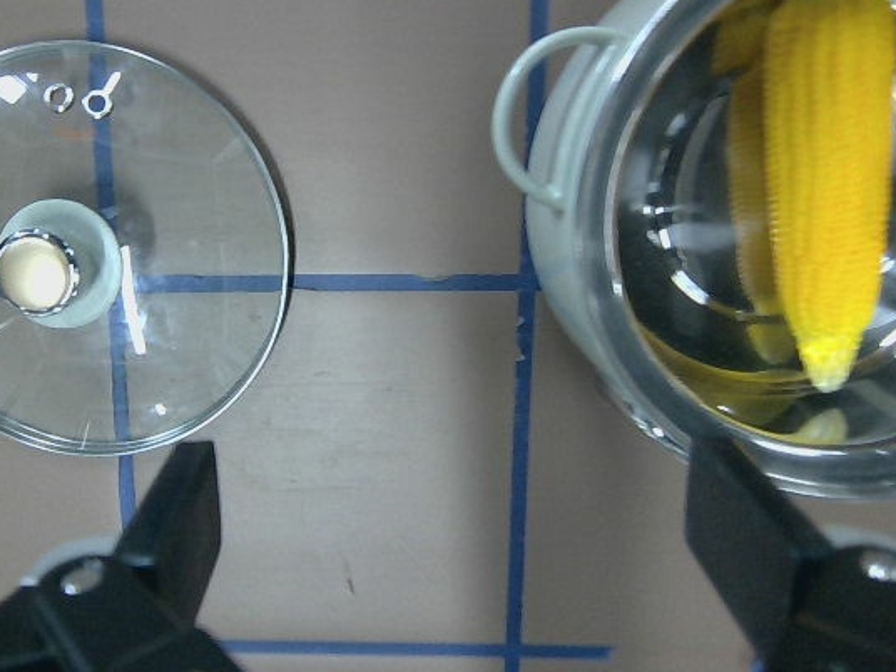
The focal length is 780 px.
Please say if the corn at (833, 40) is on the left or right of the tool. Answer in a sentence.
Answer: Relative to my fingers, the corn at (833, 40) is on my right.
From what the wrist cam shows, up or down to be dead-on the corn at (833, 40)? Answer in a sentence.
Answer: In the gripper's camera frame, the direction toward the corn at (833, 40) is up.
